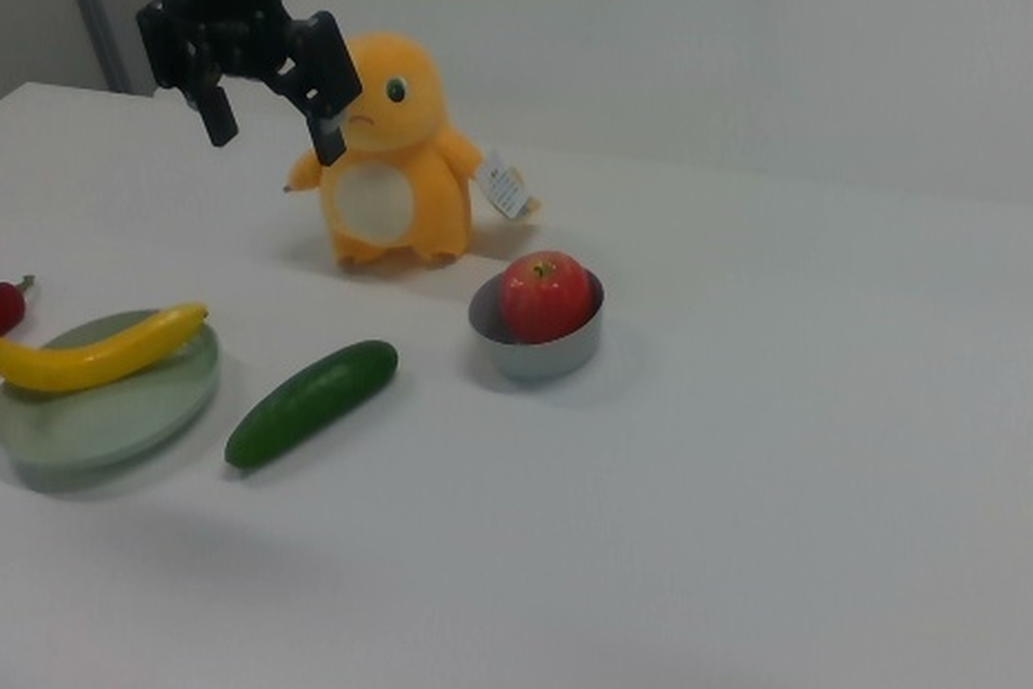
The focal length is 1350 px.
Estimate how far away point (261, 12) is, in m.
0.82
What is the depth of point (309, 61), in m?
0.82
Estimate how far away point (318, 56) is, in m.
0.81
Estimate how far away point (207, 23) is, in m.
0.81
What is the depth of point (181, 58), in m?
0.91
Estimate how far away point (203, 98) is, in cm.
89.7
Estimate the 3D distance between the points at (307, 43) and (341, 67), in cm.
3.5
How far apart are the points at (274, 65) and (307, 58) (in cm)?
3.6
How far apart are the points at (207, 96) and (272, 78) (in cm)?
8.5
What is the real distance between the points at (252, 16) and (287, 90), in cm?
5.0
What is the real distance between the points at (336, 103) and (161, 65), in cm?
14.0
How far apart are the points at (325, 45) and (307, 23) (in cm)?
1.7
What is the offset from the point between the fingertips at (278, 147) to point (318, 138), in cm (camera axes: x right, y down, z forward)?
3.5, -0.3, -4.3
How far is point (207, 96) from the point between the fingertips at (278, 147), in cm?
5.8
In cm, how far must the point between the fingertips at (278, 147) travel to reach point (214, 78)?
6.3
